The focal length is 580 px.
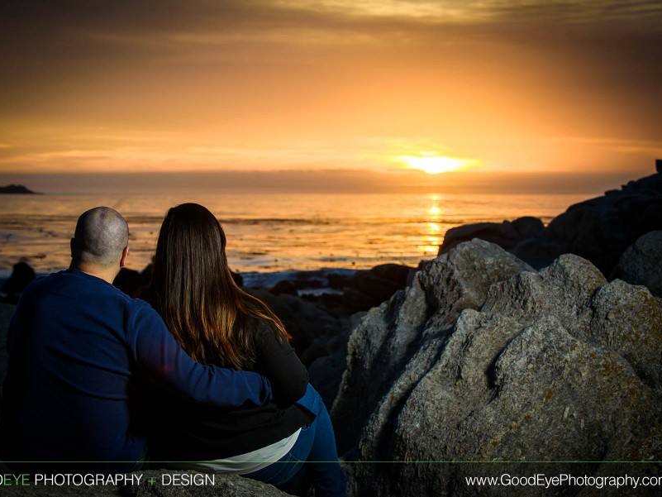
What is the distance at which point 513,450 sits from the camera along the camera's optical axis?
12.9 feet

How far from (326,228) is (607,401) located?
46.8m

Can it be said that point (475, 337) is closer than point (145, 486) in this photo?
No

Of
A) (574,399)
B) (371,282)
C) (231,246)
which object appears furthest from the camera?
(231,246)

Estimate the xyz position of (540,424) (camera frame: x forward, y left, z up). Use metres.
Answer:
(3.97, -1.41, -1.19)

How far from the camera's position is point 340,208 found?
79751 mm

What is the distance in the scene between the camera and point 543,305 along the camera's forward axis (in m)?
4.99

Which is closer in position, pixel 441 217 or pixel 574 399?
pixel 574 399

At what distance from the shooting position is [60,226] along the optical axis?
50.6 meters

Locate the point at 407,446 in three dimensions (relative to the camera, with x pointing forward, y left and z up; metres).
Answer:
(4.16, -0.54, -1.40)

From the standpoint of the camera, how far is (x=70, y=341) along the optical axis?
10.4 feet

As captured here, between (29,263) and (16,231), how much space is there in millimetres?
18428

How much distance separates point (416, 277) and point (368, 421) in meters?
2.01

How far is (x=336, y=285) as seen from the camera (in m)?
25.1

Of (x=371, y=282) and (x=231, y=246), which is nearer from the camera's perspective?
(x=371, y=282)

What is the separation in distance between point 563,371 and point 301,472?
194cm

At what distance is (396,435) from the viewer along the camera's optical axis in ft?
13.9

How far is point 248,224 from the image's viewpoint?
54160mm

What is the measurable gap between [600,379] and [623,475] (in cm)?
62

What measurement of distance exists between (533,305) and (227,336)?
283 centimetres

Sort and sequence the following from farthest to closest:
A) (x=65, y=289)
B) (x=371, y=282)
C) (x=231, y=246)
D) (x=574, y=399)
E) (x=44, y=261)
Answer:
(x=231, y=246), (x=44, y=261), (x=371, y=282), (x=574, y=399), (x=65, y=289)

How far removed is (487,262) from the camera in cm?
604

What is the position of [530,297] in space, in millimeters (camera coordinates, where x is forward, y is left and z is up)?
(5074, -1717, -421)
